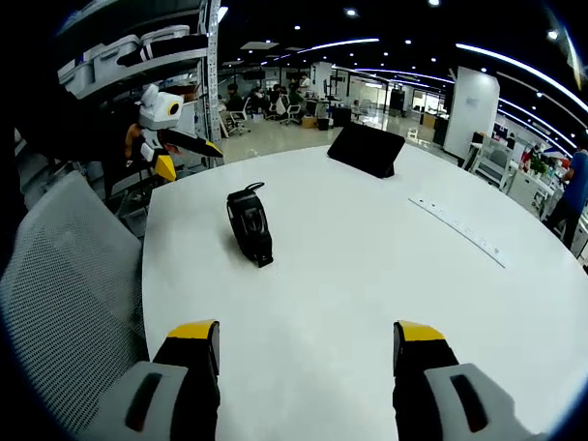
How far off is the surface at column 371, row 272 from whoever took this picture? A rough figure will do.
28 cm

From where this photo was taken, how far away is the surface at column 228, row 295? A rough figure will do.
25 cm

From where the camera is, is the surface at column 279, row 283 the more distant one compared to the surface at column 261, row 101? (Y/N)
N

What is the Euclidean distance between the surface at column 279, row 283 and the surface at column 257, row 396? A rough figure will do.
15 cm

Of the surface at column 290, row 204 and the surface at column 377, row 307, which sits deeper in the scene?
the surface at column 290, row 204

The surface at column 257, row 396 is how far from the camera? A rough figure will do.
14 cm

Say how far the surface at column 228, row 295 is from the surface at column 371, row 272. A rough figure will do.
20 cm

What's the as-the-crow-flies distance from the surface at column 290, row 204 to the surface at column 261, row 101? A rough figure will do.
541 cm

